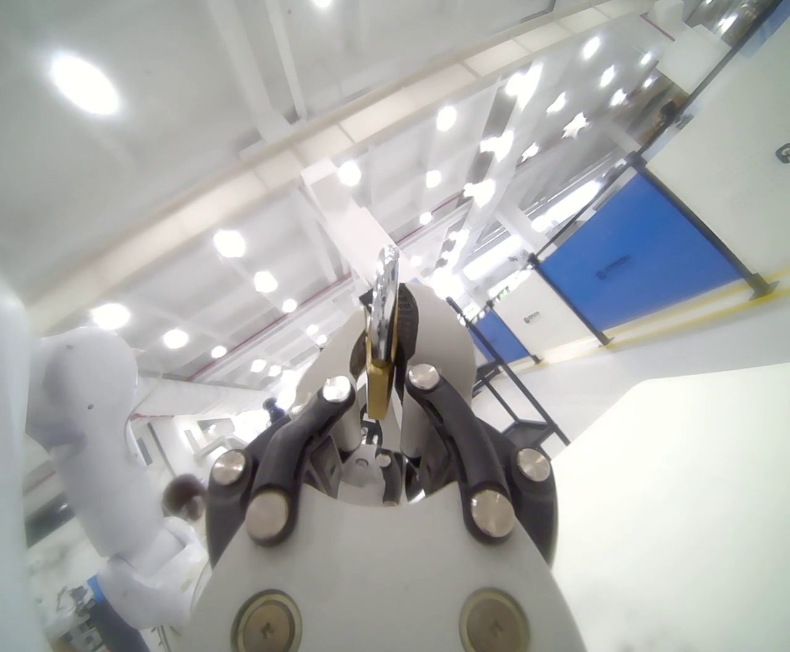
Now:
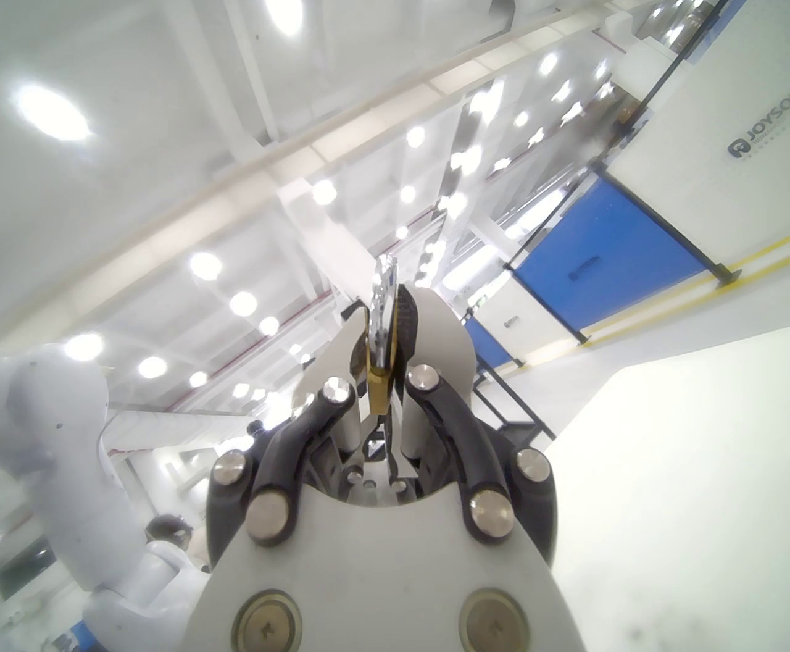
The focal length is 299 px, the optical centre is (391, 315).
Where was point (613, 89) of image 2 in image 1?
[659, 78]
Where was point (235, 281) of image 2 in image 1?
[257, 259]
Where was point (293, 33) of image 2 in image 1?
[326, 8]
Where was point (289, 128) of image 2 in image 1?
[317, 106]
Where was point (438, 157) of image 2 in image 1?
[468, 141]
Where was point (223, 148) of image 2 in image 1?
[251, 125]
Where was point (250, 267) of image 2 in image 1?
[273, 245]
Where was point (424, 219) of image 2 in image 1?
[449, 205]
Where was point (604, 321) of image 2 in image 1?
[629, 324]
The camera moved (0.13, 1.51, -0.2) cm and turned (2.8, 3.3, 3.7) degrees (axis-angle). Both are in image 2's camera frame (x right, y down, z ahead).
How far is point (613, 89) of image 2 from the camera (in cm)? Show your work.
In image 1: (659, 78)
Lens distortion: too large to triangulate
Estimated depth ≈ 448.5 cm
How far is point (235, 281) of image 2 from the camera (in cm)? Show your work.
In image 1: (257, 259)
Lens distortion: small
Without the rotation = (257, 259) rotated by (-2.8, -3.3, -3.7) degrees = (234, 282)
Disparity in x = 234 - 235 = -1 px, too small to triangulate
Estimated depth ≈ 370.4 cm
